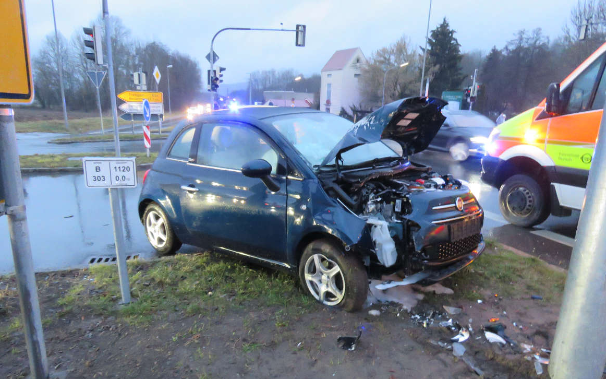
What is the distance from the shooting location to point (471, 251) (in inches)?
150

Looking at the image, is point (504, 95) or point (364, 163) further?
point (504, 95)

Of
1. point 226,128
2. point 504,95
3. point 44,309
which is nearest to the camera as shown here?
point 44,309

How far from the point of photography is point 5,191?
84.0 inches

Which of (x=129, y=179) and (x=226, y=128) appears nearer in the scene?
(x=129, y=179)

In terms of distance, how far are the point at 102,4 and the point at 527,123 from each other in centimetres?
771

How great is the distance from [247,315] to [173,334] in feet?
2.06

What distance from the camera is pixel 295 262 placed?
3668mm

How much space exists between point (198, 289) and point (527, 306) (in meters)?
3.14

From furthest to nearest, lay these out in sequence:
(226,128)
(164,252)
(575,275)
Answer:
1. (164,252)
2. (226,128)
3. (575,275)

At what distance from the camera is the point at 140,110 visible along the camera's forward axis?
13.1m

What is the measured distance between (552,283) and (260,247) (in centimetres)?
303

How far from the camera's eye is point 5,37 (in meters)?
1.96

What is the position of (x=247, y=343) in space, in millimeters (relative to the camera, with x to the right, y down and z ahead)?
(-434, 1198, 3000)

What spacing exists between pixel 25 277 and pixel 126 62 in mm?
69493

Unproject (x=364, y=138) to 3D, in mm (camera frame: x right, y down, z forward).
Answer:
(551, -458, 3480)

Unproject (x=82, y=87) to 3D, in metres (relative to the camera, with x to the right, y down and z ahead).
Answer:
(-32.46, -14.98, 56.47)

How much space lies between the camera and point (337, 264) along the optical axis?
10.9ft

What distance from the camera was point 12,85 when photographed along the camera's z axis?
6.59ft

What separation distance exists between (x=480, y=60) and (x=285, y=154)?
7083cm

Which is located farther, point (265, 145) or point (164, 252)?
point (164, 252)

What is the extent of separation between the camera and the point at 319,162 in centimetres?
377

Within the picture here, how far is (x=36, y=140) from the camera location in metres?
23.4
